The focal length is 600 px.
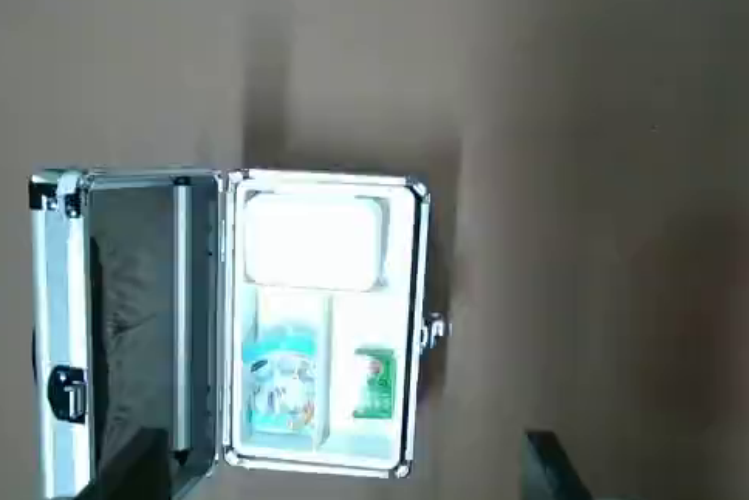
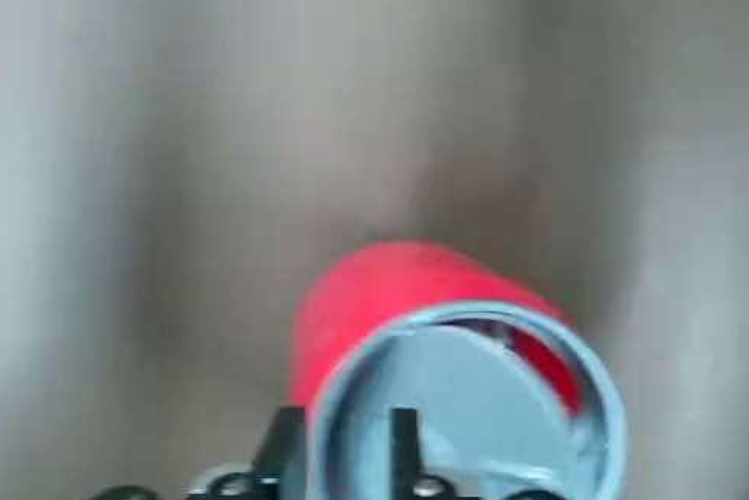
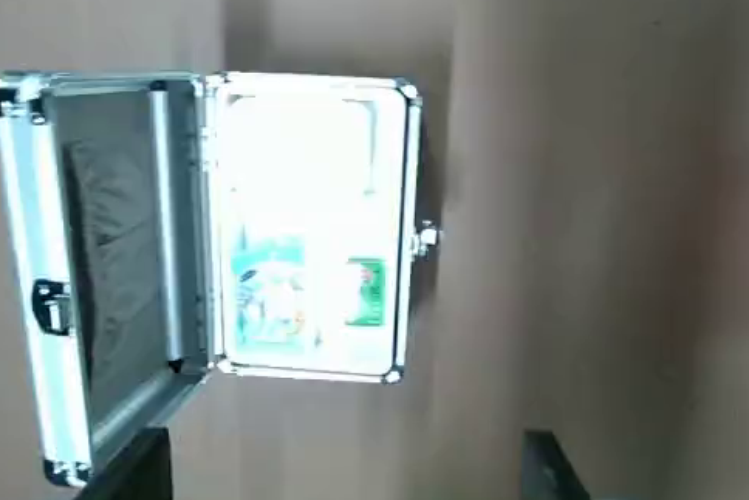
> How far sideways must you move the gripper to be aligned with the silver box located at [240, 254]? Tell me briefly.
Just about 11.7 centimeters left.
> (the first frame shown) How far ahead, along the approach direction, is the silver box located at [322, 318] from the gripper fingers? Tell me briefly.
Around 35.1 centimeters to go.
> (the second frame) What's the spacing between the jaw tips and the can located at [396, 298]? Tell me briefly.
It measures 17.8 centimeters.
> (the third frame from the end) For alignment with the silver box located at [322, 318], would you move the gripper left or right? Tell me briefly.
Should be left.
